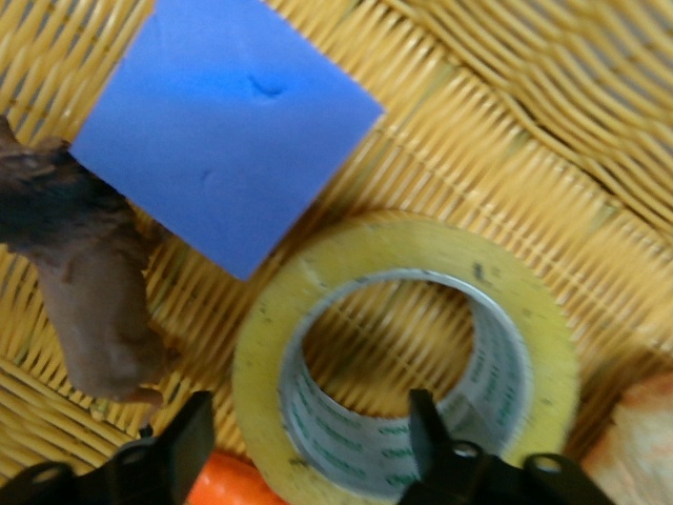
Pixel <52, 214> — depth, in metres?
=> Depth: 0.115 metres.
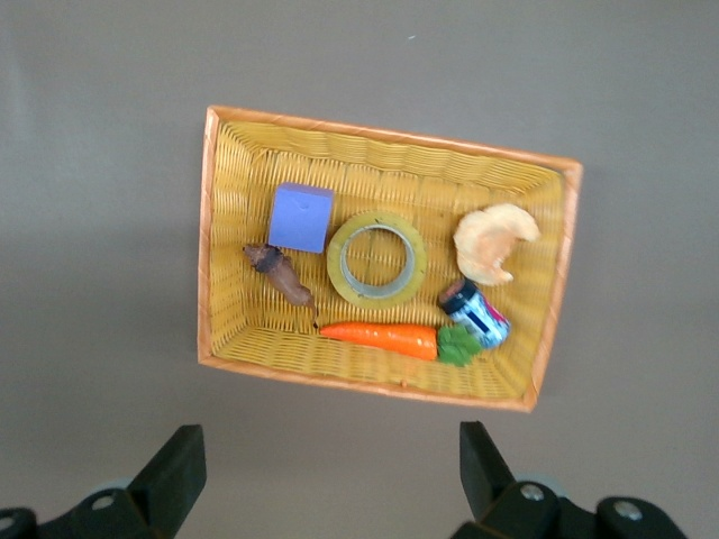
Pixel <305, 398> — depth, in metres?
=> Depth: 0.558 metres.
